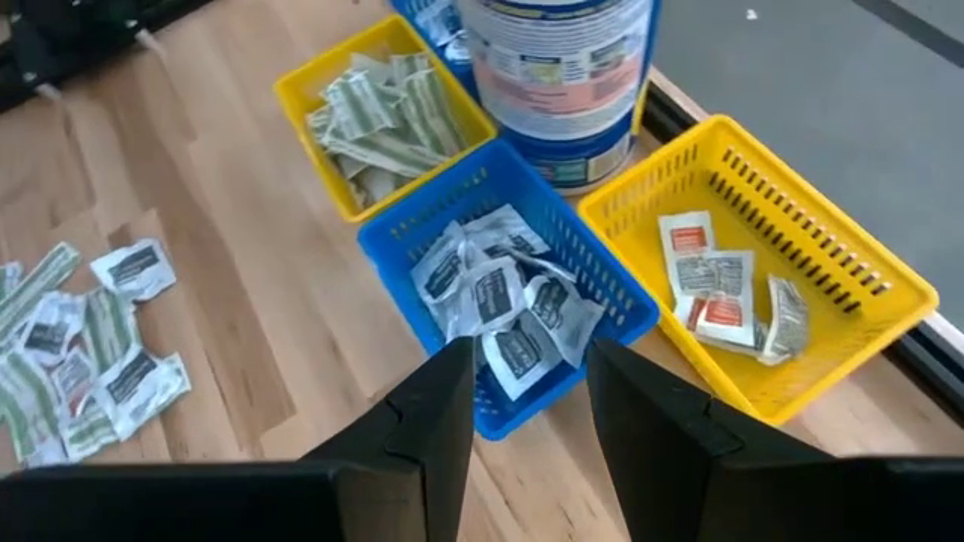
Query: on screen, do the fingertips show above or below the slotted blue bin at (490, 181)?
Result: Below
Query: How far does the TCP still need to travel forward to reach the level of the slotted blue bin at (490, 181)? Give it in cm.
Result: About 23.5 centimeters
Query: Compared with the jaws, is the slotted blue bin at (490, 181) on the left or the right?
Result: Left
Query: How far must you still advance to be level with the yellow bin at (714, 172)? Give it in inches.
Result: About 9.0 inches
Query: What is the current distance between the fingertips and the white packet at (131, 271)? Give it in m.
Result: About 0.403 meters
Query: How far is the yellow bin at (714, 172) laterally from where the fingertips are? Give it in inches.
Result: 5.4 inches right
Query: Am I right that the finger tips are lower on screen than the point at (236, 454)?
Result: No
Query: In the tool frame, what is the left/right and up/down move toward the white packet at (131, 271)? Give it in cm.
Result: 29.6 centimeters left; 7.9 centimeters down
